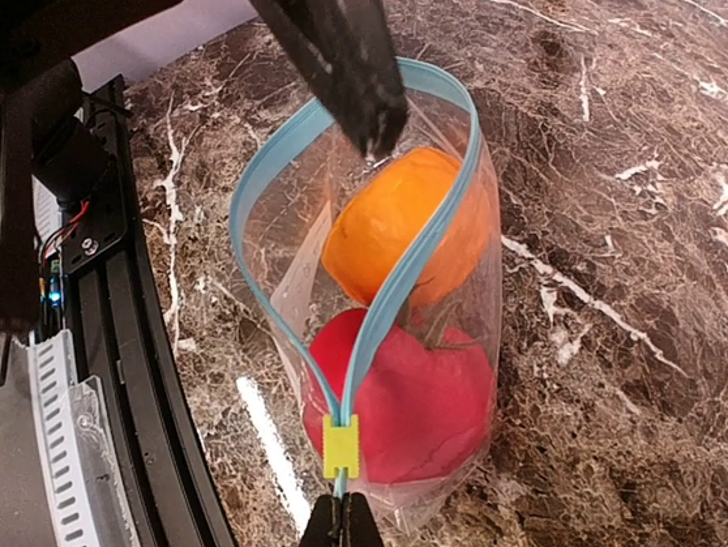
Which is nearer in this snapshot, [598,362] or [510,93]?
[598,362]

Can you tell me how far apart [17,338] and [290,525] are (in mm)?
276

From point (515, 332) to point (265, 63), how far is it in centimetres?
34.0

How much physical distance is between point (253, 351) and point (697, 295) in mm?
255

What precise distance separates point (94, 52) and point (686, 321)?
63.3 centimetres

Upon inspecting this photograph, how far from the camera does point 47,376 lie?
26.3 cm

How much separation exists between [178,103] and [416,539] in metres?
0.419

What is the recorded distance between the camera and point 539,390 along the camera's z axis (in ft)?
0.662

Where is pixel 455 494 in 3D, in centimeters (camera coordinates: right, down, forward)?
(4.3, 10.1, 18.6)

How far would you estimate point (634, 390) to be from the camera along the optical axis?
190mm

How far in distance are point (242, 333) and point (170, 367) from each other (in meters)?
0.051

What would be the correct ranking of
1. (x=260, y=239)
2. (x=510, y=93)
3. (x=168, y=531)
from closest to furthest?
(x=168, y=531) < (x=260, y=239) < (x=510, y=93)

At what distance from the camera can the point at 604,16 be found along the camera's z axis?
0.343m

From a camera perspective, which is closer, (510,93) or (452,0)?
(510,93)

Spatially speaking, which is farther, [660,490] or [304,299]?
[304,299]

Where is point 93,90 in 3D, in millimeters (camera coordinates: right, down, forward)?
(-345, -239, 470)

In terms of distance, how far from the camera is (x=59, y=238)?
1.040 feet

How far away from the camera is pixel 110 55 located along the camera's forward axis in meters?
0.446

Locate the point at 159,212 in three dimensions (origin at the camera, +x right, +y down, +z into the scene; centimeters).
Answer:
(-15.8, -4.8, 32.0)

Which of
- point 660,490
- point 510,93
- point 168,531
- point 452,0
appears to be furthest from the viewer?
point 452,0

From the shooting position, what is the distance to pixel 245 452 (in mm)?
215

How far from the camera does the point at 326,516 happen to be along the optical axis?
0.262 feet

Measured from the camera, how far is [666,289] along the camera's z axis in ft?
0.691
